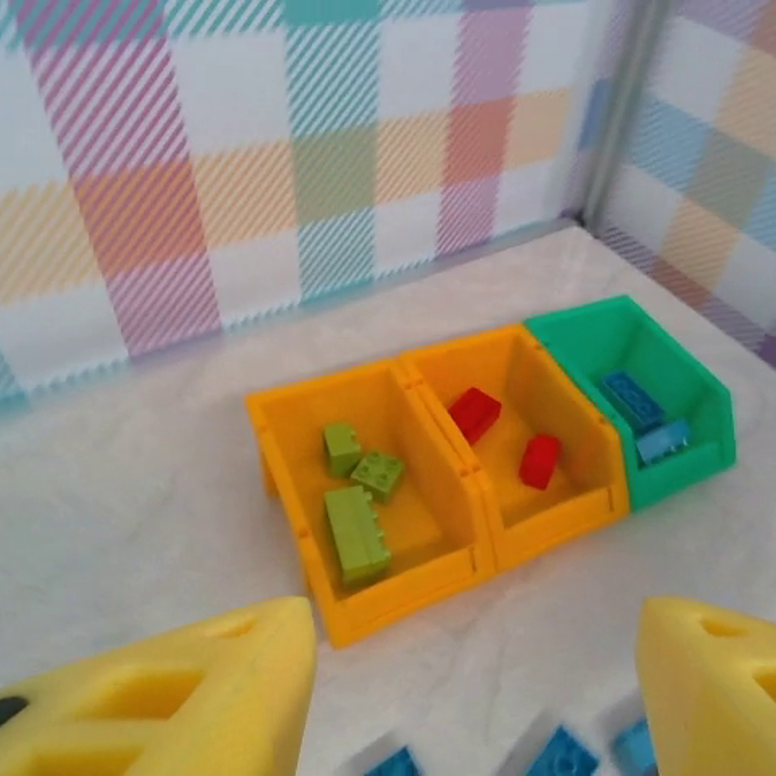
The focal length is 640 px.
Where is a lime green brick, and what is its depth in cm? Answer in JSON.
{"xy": [377, 469], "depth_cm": 49.2}
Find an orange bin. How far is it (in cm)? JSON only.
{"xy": [503, 362], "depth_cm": 56.4}
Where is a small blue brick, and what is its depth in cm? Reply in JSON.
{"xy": [626, 395], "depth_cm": 59.1}
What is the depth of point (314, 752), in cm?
37.3
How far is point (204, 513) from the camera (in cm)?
47.1
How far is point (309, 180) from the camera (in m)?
0.586
